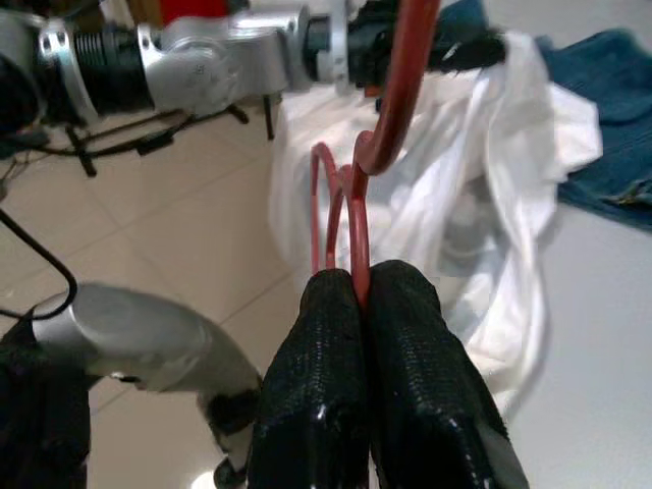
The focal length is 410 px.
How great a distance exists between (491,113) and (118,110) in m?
0.26

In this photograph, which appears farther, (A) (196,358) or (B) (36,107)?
(A) (196,358)

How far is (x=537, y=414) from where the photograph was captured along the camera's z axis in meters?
0.22

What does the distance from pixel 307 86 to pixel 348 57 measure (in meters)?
0.04

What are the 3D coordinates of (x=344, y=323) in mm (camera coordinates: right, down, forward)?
(3, 14, 69)

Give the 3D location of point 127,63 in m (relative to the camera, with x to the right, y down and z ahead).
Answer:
(-0.126, -0.113, 0.258)

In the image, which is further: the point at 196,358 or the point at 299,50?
the point at 196,358

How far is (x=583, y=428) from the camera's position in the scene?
0.711 feet

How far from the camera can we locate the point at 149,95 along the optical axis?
27.3 cm

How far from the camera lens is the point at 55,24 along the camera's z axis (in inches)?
9.81

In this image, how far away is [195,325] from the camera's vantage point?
0.45 metres

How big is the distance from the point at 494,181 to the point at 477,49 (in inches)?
3.55

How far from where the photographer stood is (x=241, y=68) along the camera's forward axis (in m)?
0.28

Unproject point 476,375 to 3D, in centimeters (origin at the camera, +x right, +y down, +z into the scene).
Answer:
(2.3, 2.1, 6.3)

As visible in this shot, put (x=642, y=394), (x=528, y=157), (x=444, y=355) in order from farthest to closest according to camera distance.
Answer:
(x=528, y=157)
(x=642, y=394)
(x=444, y=355)

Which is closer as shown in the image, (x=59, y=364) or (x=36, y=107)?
(x=36, y=107)

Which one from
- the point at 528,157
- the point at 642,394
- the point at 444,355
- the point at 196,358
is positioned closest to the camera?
the point at 444,355

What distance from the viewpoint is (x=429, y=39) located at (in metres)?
0.06

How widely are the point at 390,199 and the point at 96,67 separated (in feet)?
0.70

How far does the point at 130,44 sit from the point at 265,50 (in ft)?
0.28

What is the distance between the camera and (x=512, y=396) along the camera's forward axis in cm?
21.8

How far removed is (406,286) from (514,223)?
0.24m

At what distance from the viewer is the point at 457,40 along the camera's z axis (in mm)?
262
